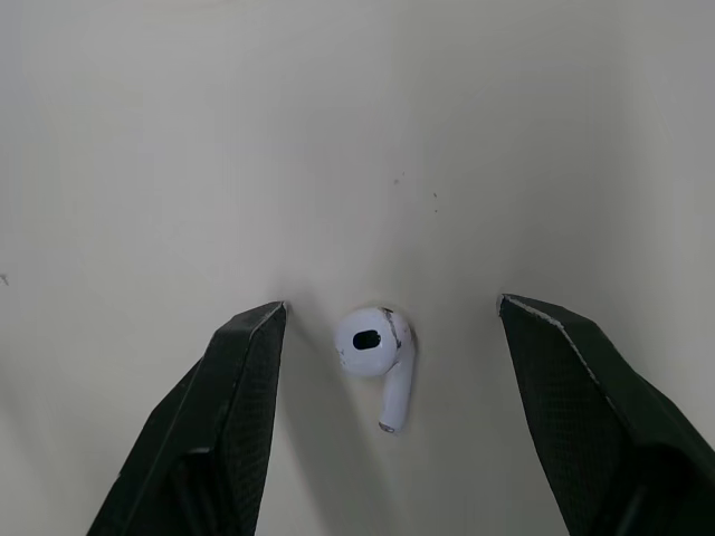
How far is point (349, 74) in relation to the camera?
0.092m

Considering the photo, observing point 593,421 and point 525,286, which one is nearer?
point 593,421

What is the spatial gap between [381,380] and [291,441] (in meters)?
0.028

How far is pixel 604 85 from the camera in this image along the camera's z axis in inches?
3.48

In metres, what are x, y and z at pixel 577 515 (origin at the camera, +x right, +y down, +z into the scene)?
(0.035, 0.040, 0.070)

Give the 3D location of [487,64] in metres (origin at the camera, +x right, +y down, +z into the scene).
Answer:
(0.026, -0.042, 0.089)

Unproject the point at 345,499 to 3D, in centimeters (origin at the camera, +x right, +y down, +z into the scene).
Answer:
(-0.4, 5.8, 11.0)

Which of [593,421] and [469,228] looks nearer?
[593,421]

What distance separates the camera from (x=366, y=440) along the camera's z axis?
0.106m

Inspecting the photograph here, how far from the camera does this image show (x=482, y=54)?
0.089m

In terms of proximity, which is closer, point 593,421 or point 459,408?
point 593,421

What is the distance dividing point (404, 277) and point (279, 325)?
0.030 meters

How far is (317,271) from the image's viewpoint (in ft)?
0.329

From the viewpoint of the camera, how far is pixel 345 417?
0.347 feet

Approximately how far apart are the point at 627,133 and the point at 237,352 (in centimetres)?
8.9

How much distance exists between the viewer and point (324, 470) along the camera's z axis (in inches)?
4.28

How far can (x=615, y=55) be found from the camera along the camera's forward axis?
87 millimetres

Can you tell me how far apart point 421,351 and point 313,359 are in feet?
0.084

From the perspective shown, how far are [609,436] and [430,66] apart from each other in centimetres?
7.5

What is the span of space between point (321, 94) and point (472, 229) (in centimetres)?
4.4

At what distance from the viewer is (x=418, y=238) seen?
97 mm
